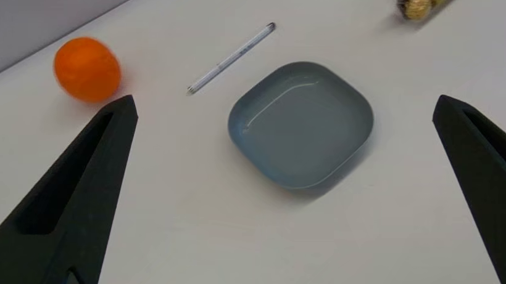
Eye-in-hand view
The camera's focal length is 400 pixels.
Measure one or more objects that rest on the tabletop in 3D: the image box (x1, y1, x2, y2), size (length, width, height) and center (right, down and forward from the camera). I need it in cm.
1. gray square plate: [228, 62, 373, 190]; [13.0, 12.6, 1.7]; [5.0, -2.1, 42.5] cm

